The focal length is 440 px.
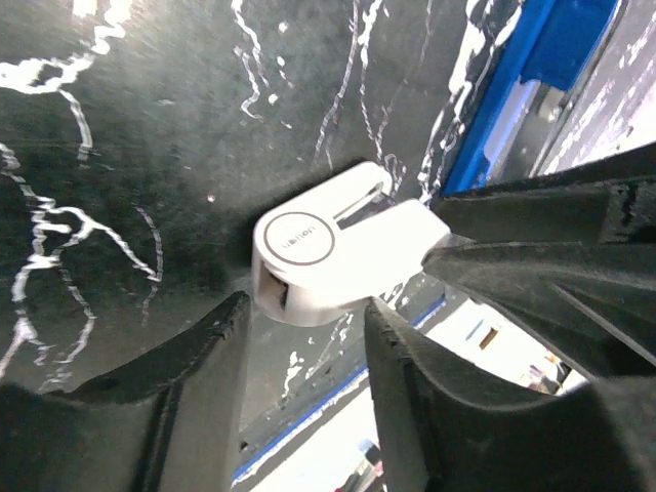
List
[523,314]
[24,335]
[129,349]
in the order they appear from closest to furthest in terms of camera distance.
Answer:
[24,335] < [129,349] < [523,314]

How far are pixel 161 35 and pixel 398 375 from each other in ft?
0.251

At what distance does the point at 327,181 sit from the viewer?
0.141 metres

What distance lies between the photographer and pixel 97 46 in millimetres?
73

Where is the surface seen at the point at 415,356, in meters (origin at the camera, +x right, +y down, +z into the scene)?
(0.018, 0.022, 0.090)

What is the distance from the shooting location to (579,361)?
0.153 m

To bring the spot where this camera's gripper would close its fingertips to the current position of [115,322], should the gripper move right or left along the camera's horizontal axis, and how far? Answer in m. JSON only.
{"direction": "left", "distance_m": 0.049}

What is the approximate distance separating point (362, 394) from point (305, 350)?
19.5 cm

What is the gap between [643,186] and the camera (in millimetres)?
131

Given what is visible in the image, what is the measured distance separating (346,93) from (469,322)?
570mm

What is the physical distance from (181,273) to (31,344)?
0.040 metres

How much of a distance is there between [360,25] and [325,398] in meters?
0.269

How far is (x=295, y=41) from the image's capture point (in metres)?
0.103

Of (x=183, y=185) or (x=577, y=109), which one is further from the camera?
(x=577, y=109)

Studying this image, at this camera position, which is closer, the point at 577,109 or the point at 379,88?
the point at 379,88

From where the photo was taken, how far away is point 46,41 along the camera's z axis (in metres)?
0.067

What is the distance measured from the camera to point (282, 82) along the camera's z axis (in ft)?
0.354

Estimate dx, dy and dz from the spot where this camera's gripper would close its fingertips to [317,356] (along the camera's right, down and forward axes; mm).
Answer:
(1, 44, 104)

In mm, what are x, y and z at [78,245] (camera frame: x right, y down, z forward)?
(-54, 0, 93)

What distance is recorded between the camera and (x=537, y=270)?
0.432ft

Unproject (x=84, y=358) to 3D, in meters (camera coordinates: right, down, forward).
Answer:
(-0.065, 0.030, 0.115)

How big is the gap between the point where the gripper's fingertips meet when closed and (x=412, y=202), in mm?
49

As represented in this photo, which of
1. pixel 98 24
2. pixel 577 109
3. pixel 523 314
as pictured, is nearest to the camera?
pixel 98 24

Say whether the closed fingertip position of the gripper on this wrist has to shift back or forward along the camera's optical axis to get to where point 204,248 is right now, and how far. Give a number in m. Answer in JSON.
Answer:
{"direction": "back", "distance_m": 0.025}

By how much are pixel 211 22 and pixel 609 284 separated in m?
0.127

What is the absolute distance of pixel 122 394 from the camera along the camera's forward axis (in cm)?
6.5

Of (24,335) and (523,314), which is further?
(523,314)
